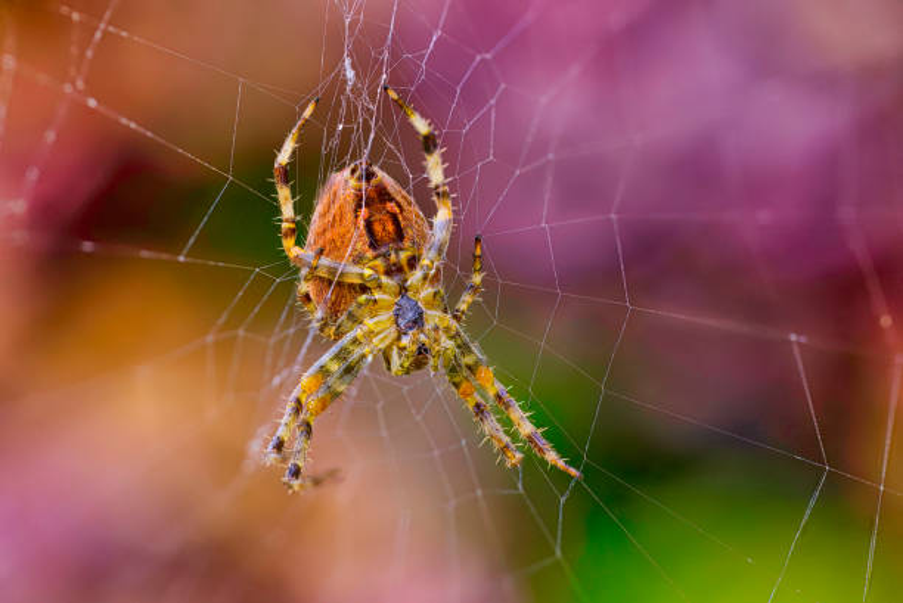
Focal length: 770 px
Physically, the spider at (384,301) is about 3cm in length.
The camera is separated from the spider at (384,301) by 5cm.
